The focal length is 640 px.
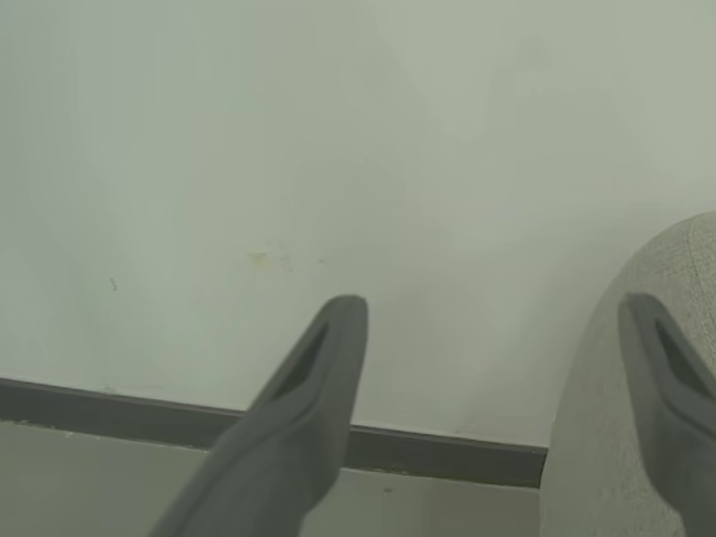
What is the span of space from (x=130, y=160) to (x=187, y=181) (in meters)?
0.041

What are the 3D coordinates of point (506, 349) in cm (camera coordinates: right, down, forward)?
(11.5, 6.3, 49.0)

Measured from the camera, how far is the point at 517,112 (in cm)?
39.5

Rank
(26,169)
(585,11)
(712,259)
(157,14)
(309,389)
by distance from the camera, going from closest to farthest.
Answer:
(309,389), (712,259), (585,11), (157,14), (26,169)

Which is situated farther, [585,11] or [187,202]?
[187,202]

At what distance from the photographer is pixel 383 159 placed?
1.439 feet

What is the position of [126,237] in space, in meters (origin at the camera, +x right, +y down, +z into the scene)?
(-0.168, -0.023, 0.534)

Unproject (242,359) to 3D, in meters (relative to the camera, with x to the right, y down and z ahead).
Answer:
(-0.093, 0.076, 0.569)

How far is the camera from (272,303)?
0.528m

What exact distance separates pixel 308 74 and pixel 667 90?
0.224 meters

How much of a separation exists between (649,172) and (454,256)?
149mm

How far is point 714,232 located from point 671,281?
3.9cm

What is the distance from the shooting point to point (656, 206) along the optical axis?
1.297ft

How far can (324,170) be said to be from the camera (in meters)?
0.456

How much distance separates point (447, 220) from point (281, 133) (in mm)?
124

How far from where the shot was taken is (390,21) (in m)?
0.393

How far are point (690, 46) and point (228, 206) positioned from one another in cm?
33.0

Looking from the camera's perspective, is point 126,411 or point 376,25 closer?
point 376,25

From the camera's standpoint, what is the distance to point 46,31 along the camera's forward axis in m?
0.466

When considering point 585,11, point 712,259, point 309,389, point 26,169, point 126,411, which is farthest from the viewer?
point 126,411

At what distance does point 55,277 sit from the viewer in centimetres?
57.5

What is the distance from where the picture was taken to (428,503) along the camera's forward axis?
1.837 feet
